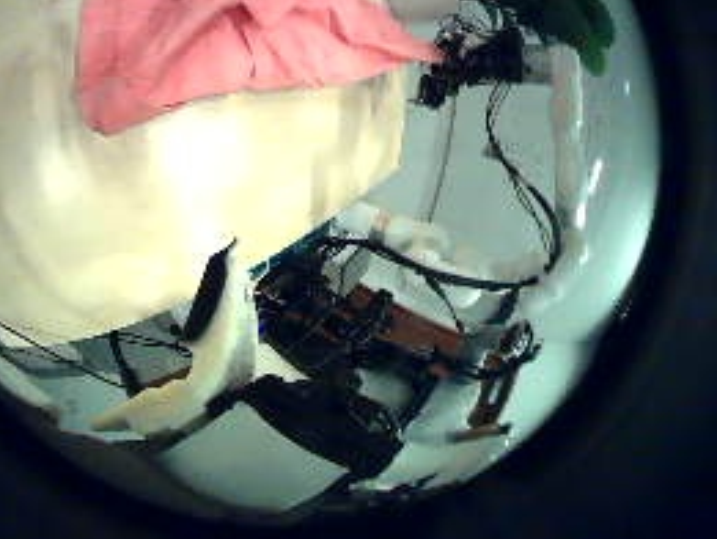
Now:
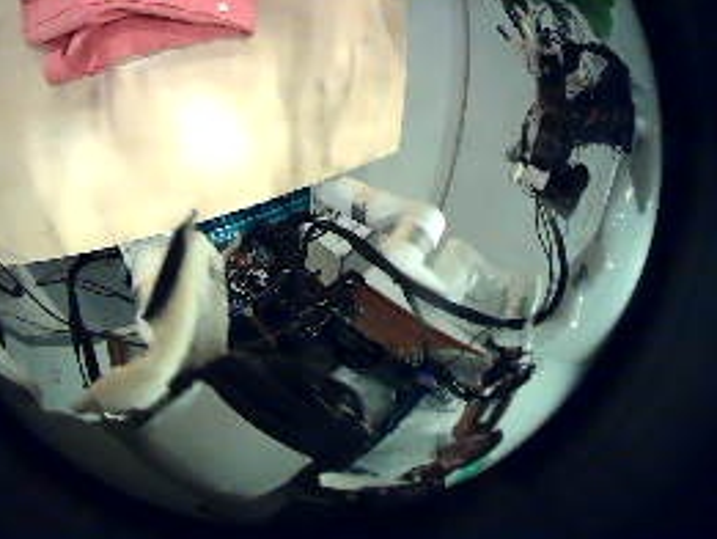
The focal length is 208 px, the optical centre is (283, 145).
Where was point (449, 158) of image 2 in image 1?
[439, 166]
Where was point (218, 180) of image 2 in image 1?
[265, 229]
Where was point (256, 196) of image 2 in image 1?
[294, 235]
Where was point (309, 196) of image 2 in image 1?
[328, 224]
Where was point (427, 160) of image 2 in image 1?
[418, 169]
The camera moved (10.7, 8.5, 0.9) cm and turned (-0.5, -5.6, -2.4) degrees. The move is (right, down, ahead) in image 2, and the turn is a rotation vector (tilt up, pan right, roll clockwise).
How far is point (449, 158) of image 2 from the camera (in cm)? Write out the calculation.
Match in image 1: (439, 166)
Lens distortion: too large to triangulate
Depth ≈ 92.7 cm
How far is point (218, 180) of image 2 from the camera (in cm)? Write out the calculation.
Match in image 1: (265, 229)
Lens distortion: small
With the camera's turn undone = (265, 229) rotated by (0.5, 5.6, 2.4) degrees = (282, 226)
Shift in x = 282 − 218 = 64 px
Pixels from centre = 282 − 283 = -1 px
Depth = (focal length × move right − pixels from centre × move ahead) ÷ shift = (208 × 10.7 − (-1) × 0.9) ÷ 64 = (2225.6 − (-0.9)) ÷ 64 = 2226.5 ÷ 64 = 34.8 cm
